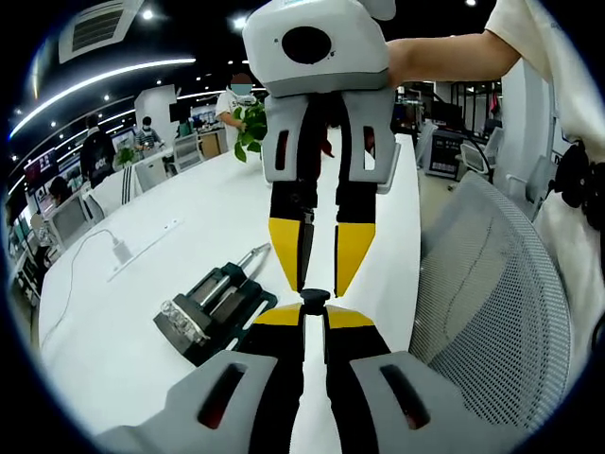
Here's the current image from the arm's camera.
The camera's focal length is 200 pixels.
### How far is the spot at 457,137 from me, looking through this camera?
Looks like 2007 millimetres.

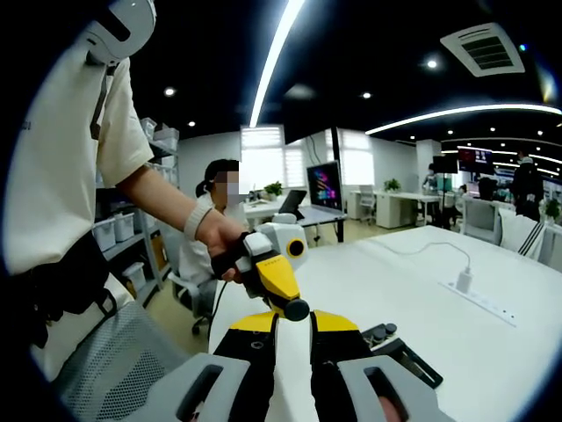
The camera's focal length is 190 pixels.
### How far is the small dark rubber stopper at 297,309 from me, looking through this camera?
Looks like 119 millimetres.

